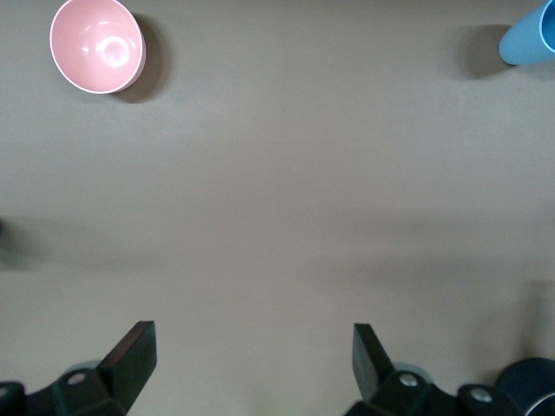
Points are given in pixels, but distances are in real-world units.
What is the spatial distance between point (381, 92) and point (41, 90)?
0.552 m

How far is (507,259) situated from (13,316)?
2.972ft

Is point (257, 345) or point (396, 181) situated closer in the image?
point (396, 181)

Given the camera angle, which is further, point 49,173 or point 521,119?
point 49,173

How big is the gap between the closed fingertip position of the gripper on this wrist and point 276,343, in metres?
0.496

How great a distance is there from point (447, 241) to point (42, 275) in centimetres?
72.8

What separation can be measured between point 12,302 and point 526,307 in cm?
94.0

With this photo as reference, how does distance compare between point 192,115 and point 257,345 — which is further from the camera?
point 257,345

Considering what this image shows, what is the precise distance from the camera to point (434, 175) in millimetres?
551

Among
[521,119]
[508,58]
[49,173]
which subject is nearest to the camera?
[508,58]

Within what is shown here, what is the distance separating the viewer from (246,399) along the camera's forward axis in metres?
0.649

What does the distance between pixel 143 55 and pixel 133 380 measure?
486 mm

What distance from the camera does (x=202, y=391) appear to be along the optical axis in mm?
648

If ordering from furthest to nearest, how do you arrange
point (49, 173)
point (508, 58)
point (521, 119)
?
point (49, 173)
point (521, 119)
point (508, 58)

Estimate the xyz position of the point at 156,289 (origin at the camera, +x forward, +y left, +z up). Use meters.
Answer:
(0.607, 0.224, -0.145)

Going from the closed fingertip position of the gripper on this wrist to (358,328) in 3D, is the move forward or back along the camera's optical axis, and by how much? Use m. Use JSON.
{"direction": "back", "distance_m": 0.023}

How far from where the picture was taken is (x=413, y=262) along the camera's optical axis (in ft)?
1.907

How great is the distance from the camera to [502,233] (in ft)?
1.856

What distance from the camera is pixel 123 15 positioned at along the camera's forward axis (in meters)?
0.485

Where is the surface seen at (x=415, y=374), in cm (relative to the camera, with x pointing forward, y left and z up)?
(10.6, -4.3, -5.3)

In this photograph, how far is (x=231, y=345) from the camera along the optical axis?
625 millimetres

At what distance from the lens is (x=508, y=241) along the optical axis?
56.8 centimetres

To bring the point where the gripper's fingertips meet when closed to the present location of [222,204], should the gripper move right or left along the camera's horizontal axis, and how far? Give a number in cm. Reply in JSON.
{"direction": "left", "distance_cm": 8.7}

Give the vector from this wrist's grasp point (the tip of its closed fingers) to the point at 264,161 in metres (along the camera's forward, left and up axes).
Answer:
(0.391, 0.014, 0.139)

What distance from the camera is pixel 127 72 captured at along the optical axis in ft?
1.703

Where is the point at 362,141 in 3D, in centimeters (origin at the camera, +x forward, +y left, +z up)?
(54.4, -13.3, 11.0)

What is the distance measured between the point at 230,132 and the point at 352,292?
1.144 ft
